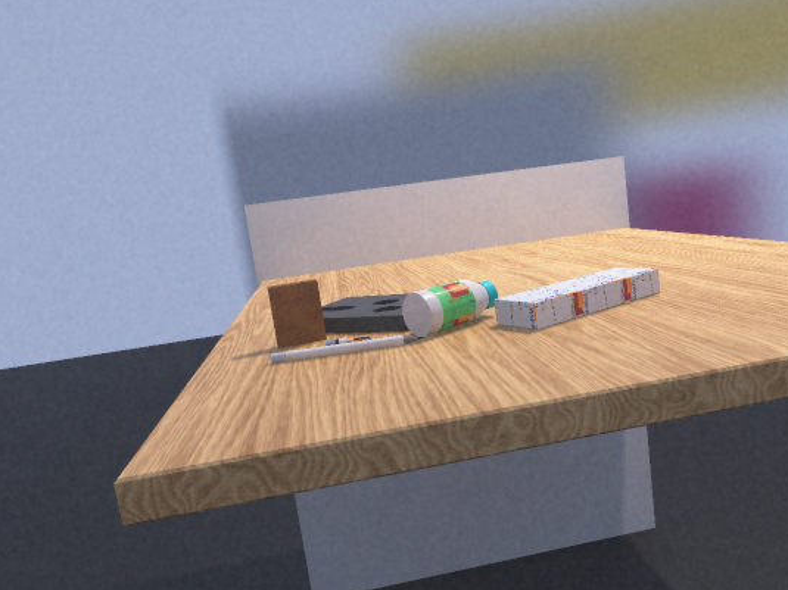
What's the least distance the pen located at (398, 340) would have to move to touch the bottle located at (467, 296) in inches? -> ~0.6 inches
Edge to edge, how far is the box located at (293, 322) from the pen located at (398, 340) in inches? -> ~2.5 inches
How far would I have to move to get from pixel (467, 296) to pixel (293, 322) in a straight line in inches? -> ~7.2 inches
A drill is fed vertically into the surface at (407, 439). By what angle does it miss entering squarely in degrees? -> ~90 degrees
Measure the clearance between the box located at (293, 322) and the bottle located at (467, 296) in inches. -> ~3.6 inches
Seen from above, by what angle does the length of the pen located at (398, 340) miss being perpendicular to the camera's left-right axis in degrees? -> ~88 degrees
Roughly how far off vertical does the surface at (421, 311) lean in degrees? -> ~1 degree
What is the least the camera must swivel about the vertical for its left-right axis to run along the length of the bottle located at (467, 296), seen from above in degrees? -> ~39 degrees
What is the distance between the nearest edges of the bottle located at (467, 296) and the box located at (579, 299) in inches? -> ~0.9 inches
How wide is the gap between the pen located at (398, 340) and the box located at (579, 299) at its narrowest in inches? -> ~3.2 inches
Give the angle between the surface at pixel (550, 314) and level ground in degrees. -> ~90 degrees
